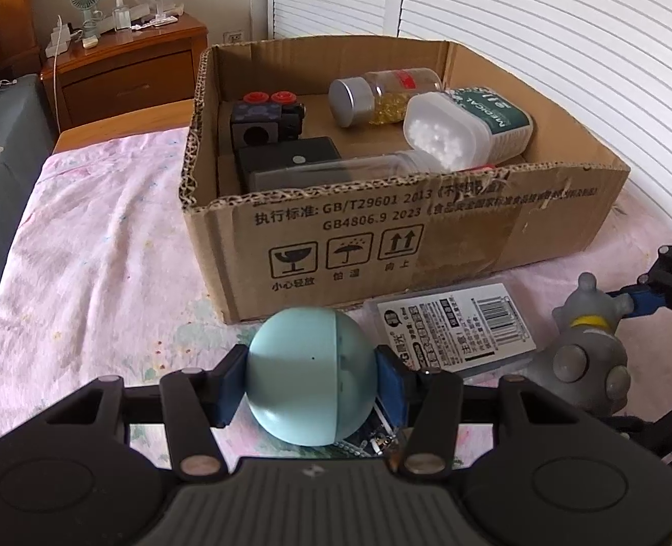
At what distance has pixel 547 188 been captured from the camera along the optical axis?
0.169 metres

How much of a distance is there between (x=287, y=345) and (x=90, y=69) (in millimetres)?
1019

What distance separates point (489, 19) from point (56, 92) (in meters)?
1.013

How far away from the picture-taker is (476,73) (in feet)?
1.036

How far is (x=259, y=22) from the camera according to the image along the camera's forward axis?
122.5cm

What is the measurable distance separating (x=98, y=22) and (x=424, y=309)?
1.257 metres

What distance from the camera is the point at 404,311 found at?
188 mm

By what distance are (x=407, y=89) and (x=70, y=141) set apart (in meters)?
0.332

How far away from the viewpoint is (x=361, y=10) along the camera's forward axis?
0.773m

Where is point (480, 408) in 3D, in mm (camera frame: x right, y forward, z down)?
(39, 93, 37)

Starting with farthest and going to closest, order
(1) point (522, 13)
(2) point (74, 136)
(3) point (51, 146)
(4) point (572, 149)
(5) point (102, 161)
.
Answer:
(3) point (51, 146)
(1) point (522, 13)
(2) point (74, 136)
(5) point (102, 161)
(4) point (572, 149)

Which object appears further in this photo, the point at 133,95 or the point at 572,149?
the point at 133,95

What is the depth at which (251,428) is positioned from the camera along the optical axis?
15.3 cm

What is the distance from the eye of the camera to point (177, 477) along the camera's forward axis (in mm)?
56

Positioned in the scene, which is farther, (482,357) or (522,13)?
(522,13)

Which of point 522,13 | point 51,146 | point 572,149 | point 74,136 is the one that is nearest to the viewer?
point 572,149

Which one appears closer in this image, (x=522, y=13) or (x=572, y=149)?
(x=572, y=149)

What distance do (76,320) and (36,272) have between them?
0.062m

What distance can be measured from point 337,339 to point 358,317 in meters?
0.060

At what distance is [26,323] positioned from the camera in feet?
0.565

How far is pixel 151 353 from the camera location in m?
0.171

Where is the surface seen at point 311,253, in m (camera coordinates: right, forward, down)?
(-0.010, 0.158, -0.008)

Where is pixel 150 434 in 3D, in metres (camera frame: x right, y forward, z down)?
(-0.081, 0.144, 0.073)
